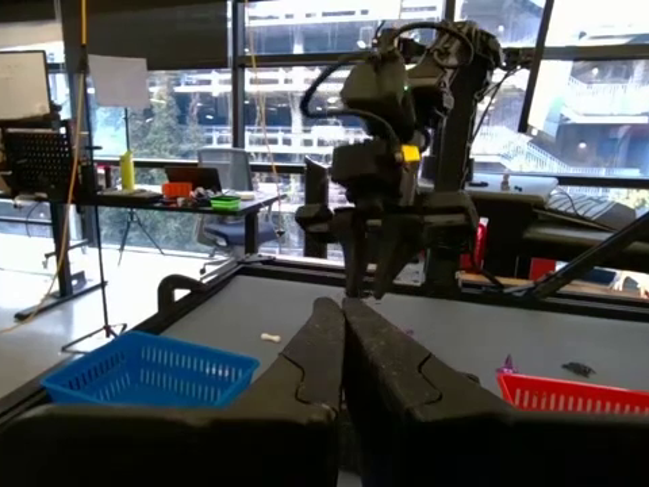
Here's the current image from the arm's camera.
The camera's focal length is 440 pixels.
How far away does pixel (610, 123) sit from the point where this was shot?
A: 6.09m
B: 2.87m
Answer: B
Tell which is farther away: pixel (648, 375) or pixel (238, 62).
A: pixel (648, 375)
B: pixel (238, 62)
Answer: B
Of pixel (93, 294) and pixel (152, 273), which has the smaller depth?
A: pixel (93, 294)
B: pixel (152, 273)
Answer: A
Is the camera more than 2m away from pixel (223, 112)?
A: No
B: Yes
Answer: B
